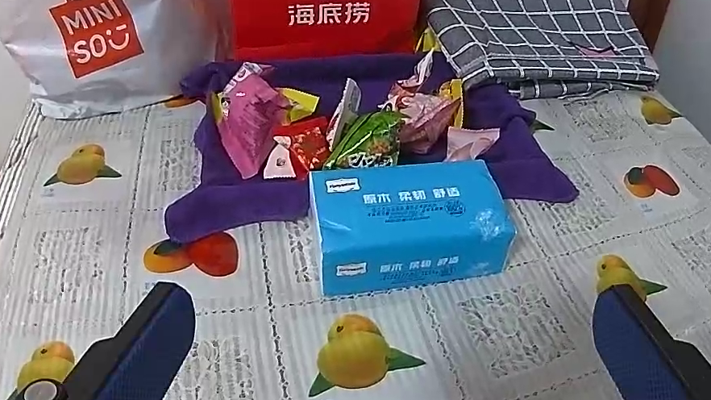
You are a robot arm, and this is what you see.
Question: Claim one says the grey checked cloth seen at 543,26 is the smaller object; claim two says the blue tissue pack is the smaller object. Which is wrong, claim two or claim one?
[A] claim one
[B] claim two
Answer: [A]

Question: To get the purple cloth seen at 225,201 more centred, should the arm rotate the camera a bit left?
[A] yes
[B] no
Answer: [A]

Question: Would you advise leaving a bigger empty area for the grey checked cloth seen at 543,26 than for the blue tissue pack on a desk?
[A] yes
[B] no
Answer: [A]

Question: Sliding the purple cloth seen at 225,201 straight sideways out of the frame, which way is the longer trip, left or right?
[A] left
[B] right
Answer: [B]

